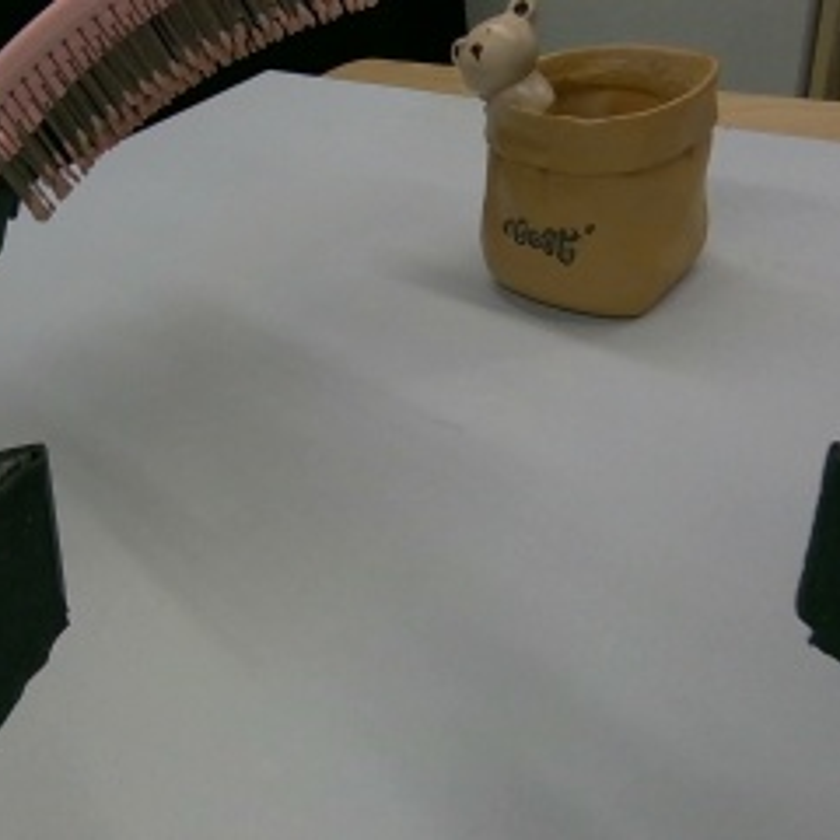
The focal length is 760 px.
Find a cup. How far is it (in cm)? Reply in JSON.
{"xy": [596, 187], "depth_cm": 25.1}
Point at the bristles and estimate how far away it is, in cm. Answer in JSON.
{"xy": [127, 61], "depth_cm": 20.7}
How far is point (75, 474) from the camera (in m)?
0.283
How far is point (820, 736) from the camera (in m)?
0.160
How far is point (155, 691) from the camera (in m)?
0.204
